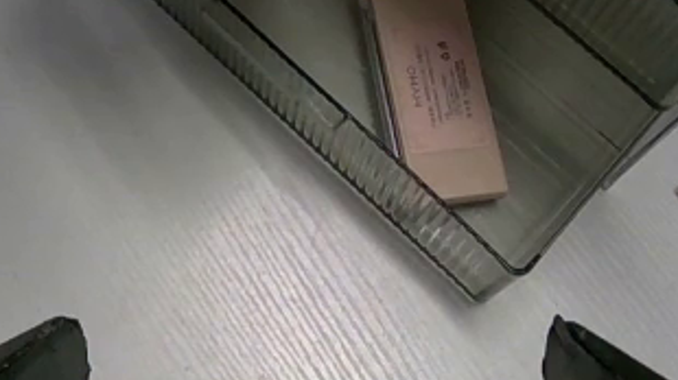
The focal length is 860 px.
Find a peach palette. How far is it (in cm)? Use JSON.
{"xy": [431, 86], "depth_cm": 36.2}
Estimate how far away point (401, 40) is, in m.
0.367
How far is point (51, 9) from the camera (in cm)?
36.9
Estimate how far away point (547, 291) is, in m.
0.361
